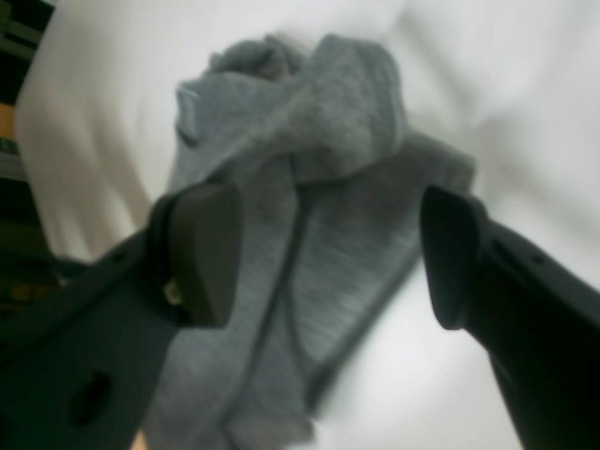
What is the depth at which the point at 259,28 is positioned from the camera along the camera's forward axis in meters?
0.274

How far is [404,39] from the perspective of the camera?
202 mm

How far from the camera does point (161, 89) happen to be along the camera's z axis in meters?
0.345

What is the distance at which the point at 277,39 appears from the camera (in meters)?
0.261

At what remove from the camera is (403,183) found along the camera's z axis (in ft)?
0.607

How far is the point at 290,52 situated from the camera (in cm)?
25.1
